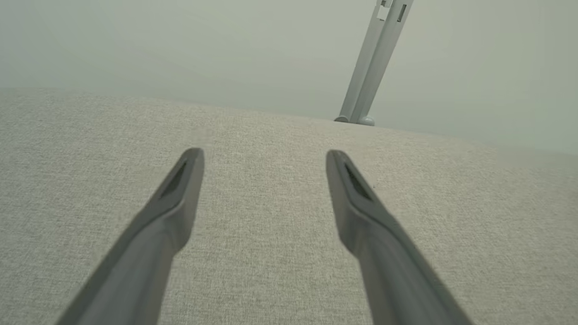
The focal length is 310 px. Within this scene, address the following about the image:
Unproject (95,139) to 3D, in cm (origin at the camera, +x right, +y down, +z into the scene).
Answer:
(-19.1, -2.2, 28.2)

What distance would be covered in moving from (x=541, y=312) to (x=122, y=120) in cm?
40.5

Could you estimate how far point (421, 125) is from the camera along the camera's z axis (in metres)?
0.81

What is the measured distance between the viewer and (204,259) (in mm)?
207

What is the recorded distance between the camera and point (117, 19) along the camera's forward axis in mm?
566

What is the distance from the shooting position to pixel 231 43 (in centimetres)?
62.5

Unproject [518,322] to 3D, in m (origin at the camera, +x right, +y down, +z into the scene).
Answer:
(0.156, 0.109, 0.227)

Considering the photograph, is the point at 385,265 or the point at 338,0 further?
the point at 338,0

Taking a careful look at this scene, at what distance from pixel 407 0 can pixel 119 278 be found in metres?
0.72

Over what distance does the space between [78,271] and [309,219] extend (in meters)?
0.17

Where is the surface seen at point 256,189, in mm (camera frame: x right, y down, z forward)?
(-29, 23, 273)

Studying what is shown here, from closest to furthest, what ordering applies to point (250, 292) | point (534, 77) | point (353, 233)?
point (353, 233) < point (250, 292) < point (534, 77)

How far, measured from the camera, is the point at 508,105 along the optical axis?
0.80m

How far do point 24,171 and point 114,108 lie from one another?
0.14 metres

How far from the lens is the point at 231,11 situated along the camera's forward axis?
589mm

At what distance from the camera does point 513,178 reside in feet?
1.30

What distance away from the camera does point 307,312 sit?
0.649 ft

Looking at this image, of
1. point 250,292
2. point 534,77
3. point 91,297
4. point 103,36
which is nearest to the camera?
point 91,297

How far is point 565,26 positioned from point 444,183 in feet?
2.13

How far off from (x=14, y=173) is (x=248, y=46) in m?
0.50

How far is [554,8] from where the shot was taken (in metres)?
0.67

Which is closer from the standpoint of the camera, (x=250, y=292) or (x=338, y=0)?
(x=250, y=292)

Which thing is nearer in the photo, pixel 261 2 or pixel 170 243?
pixel 170 243
